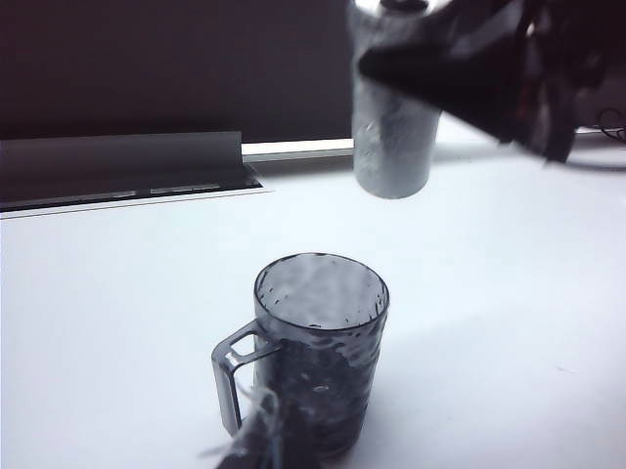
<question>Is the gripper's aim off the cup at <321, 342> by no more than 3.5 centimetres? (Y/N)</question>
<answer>N.</answer>
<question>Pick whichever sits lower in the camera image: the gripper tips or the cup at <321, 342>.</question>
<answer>The gripper tips.</answer>
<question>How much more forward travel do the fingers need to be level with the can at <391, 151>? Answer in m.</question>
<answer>Around 0.21 metres.</answer>
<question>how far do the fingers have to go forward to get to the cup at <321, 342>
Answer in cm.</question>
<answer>Around 10 centimetres.</answer>
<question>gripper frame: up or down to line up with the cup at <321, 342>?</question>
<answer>Down.</answer>
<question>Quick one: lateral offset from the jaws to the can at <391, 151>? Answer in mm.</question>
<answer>51 millimetres to the right.</answer>
